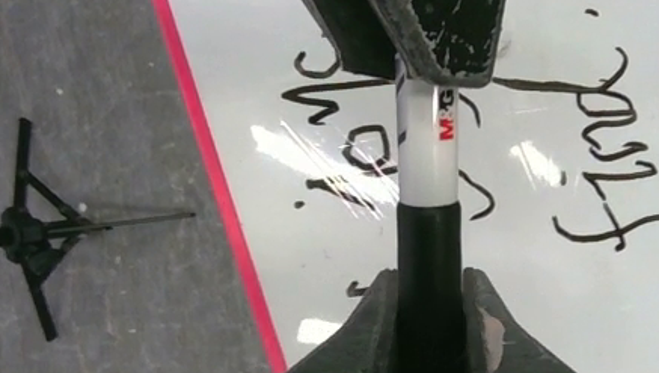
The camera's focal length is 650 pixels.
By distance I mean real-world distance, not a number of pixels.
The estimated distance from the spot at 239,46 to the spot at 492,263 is 142 millimetres.
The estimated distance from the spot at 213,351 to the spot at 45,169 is 217 millimetres.
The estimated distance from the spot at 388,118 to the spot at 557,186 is 87 millimetres.
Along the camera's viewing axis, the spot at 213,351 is 529 millimetres out.
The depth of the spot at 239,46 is 279 millimetres.
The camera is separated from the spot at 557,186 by 296 millimetres.
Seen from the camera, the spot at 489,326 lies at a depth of 102 millimetres.
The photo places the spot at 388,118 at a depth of 287 millimetres.
